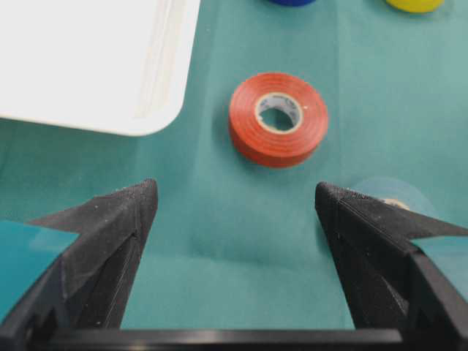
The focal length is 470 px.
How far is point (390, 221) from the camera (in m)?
0.12
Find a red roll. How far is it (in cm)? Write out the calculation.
Location: (270, 146)
Endpoints: (229, 119), (327, 119)
Apparent size = 327 − 229 = 98 px
Actual size ≈ 7.3 cm
Depth = focal length × actual size ÷ apparent size = 470 × 7.3 ÷ 98 = 35.0 cm
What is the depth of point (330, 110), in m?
0.37
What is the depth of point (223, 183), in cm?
32.7
